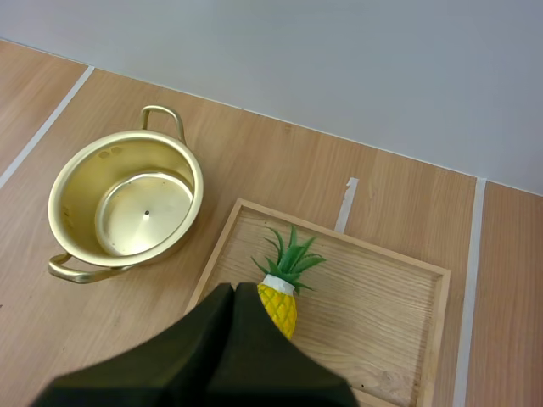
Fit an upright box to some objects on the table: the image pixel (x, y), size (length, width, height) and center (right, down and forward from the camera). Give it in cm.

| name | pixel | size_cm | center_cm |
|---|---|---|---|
| gold metal pot | [127, 199] | [18.9, 16.7, 9.0] | [-16.5, 0.4, 37.8] |

